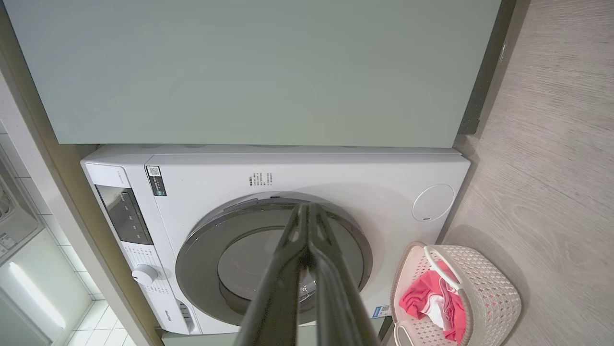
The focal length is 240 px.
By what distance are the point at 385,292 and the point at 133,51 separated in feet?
2.845

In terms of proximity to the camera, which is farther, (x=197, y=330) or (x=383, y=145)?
(x=197, y=330)

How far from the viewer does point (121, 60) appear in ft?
1.204

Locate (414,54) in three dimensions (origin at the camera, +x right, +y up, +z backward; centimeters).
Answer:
(19.5, 25.4, -42.5)

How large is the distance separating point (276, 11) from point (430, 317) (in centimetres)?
81.2

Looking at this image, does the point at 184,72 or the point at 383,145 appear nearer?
the point at 184,72

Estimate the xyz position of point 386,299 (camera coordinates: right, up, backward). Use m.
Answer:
(0.263, -0.357, -0.785)

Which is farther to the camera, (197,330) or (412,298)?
(197,330)

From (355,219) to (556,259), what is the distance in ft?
1.232

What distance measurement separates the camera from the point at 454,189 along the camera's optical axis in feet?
1.918

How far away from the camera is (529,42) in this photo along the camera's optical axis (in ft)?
1.423

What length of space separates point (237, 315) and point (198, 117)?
0.542m

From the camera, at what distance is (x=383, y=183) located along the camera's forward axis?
54.1 cm

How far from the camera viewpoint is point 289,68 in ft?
1.342

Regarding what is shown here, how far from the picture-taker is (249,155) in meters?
0.480

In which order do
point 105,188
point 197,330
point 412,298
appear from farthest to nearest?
point 197,330 → point 412,298 → point 105,188

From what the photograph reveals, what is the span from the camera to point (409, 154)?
1.760 ft

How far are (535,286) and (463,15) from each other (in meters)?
0.522

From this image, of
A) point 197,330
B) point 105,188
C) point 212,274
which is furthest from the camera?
point 197,330

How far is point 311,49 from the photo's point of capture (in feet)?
1.308

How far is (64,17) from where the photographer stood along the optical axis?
32.6cm

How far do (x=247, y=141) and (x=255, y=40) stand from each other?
0.173m

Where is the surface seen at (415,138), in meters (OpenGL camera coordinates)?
(0.233, 0.118, -0.509)
